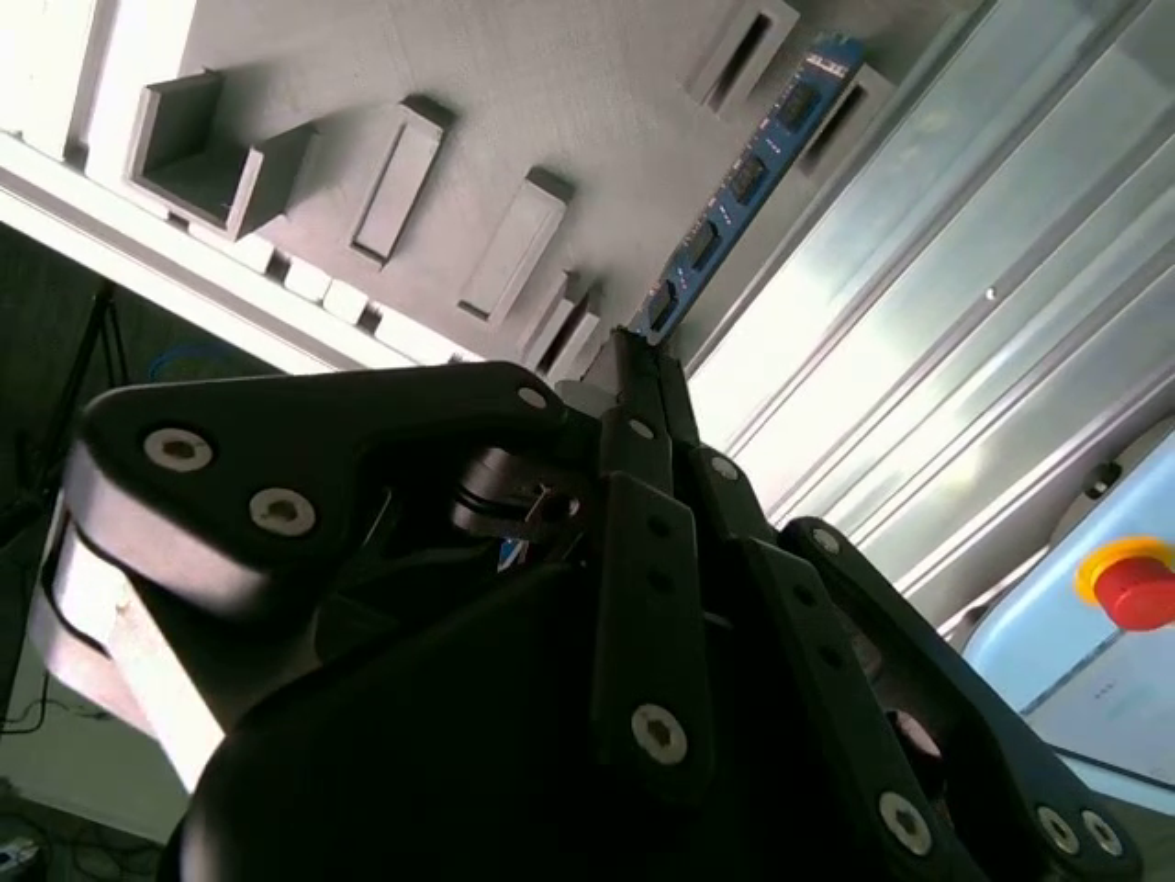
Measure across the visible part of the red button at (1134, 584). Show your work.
Real size ≈ 2.9 cm
Opposite edges: (1134, 557), (1134, 631)
Size in the image = 631 − 557 = 74 px
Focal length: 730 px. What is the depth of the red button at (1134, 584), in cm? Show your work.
Distance from the camera = focal length × real size ÷ size in the image = 730 × 2.9 ÷ 74 = 28.6 cm
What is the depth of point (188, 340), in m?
1.214
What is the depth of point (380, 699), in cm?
6.4
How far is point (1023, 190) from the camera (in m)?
0.255
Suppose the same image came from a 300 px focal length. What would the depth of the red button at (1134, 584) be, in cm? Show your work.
Distance from the camera = focal length × real size ÷ size in the image = 300 × 2.9 ÷ 74 = 11.8 cm
